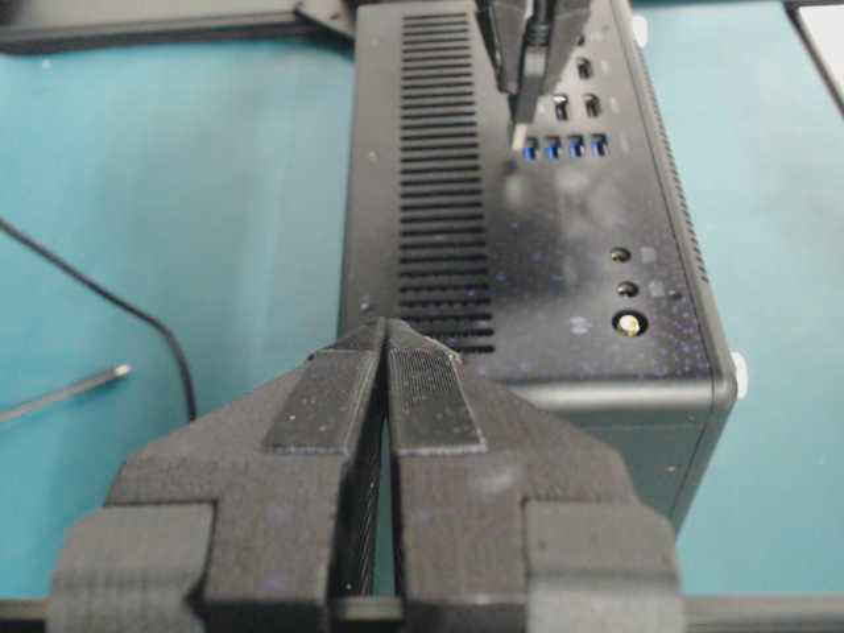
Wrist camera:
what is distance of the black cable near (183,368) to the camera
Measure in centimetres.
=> It's roughly 48.7 cm from the lens.
